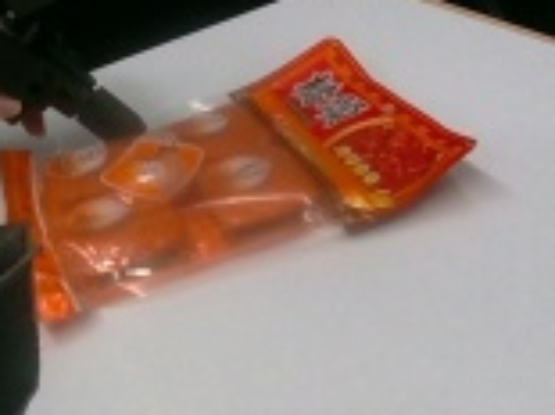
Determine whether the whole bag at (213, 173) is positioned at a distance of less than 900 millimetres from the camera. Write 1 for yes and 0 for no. 1
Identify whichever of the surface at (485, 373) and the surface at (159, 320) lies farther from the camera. the surface at (159, 320)
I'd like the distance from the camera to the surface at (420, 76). approximately 561 millimetres
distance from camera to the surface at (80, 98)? approximately 470 millimetres
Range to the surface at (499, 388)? approximately 324 millimetres
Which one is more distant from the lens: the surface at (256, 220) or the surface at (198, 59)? the surface at (198, 59)
